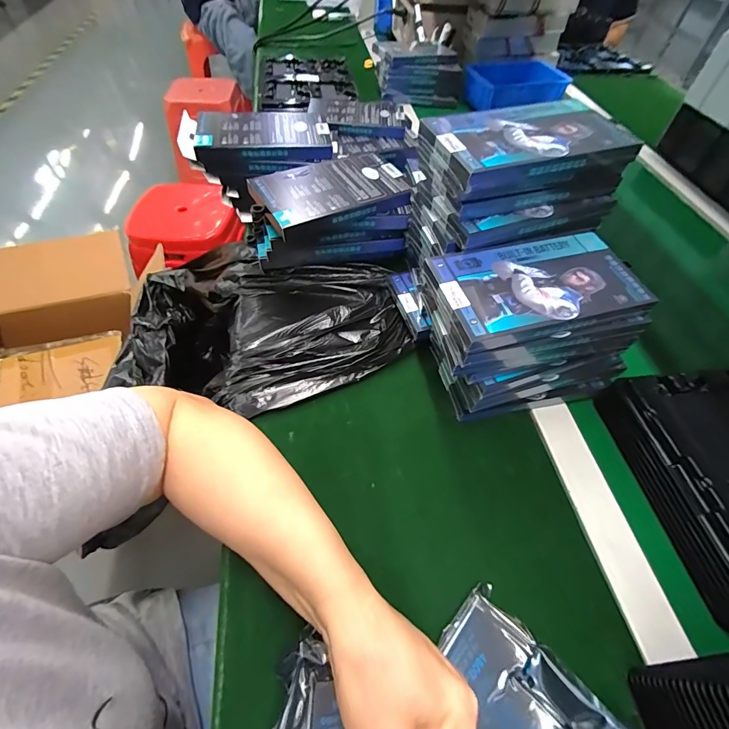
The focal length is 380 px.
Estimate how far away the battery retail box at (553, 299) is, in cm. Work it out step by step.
Edge pixels: (442, 309), (624, 264)
True size ≈ 15.6 cm
Apparent size = sqrt((624 - 442)^2 + (309 - 264)^2) = 187 px
Distance = focal length * true size / apparent size = 380 * 15.6 / 187 = 31.7 cm
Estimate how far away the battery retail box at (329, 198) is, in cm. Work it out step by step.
Edge pixels: (266, 214), (407, 179)
True size ≈ 16.4 cm
Apparent size = sqrt((407 - 266)^2 + (214 - 179)^2) = 145 px
Distance = focal length * true size / apparent size = 380 * 16.4 / 145 = 43.0 cm
